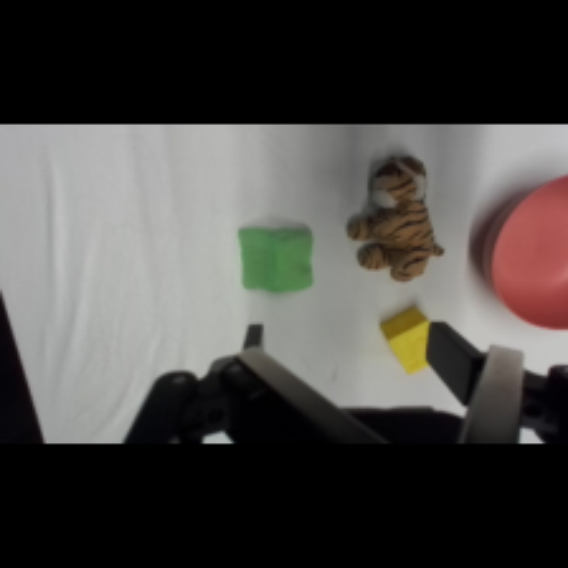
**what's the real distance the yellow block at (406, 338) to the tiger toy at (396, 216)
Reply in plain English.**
149 millimeters or so.

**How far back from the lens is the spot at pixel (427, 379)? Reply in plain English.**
444 millimeters.

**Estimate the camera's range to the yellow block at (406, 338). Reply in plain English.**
The yellow block at (406, 338) sits about 377 millimeters away.

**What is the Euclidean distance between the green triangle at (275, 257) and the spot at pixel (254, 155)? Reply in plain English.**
About 132 millimeters.

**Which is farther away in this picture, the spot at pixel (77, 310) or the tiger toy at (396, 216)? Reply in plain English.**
The spot at pixel (77, 310), I'd say.

